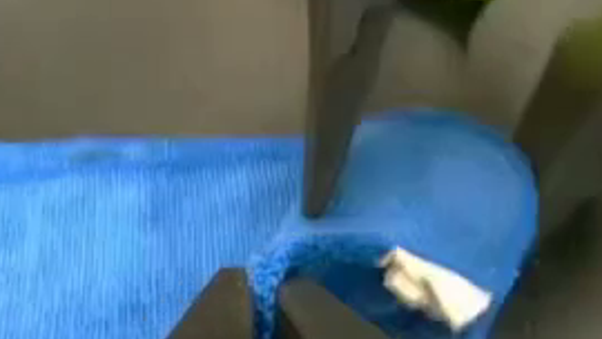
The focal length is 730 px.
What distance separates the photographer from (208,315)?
0.281ft

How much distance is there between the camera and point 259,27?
0.818ft

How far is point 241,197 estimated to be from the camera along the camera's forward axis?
0.206 metres

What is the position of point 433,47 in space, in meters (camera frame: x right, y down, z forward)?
(0.041, -0.039, 0.243)

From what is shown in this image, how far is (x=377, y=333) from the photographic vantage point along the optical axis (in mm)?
84

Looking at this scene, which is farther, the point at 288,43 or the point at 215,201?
the point at 288,43

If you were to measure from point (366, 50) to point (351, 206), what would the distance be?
4.0 centimetres

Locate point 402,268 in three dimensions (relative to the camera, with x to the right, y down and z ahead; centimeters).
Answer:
(2.1, 2.1, 16.0)

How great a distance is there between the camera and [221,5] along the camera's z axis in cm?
25.6

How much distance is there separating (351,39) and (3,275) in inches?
4.50

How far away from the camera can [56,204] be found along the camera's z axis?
20.5 centimetres

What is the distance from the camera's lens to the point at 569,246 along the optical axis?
204 millimetres

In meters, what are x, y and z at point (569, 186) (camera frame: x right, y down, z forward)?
(0.061, 0.004, 0.178)

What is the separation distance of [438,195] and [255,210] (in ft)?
0.170

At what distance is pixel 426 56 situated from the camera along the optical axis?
0.241 m

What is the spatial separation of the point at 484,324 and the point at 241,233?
6.6 cm

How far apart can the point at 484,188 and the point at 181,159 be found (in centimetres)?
8.6

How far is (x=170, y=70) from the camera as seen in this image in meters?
0.238

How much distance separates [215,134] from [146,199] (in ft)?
0.104

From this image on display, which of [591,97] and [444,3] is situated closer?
[591,97]
